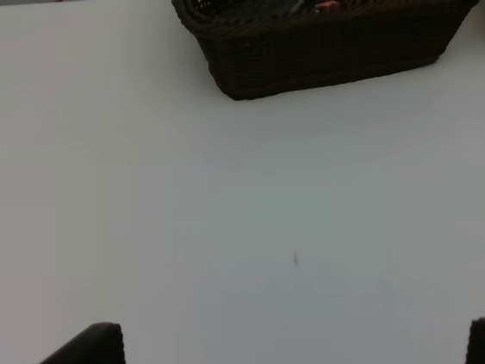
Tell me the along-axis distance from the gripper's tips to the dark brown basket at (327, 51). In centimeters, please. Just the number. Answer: 39.6
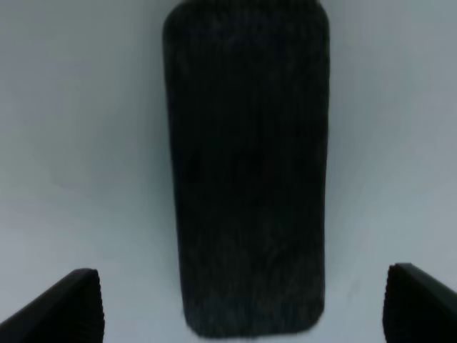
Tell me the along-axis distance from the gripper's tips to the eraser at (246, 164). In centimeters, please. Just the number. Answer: 3.1
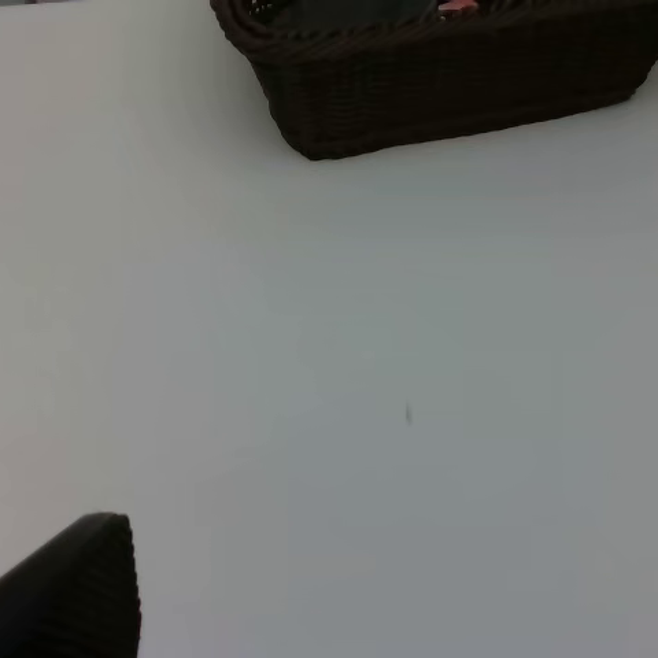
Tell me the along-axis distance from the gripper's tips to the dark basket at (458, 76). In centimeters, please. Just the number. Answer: 39.2
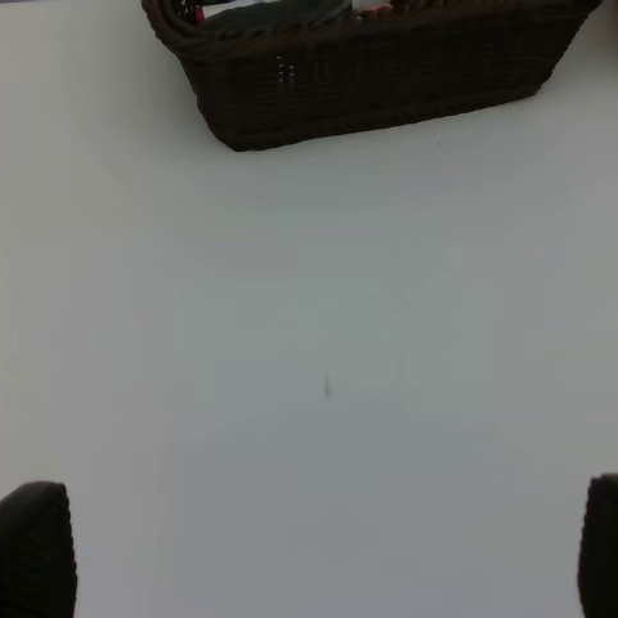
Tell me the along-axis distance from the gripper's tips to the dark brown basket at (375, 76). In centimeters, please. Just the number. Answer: 39.5
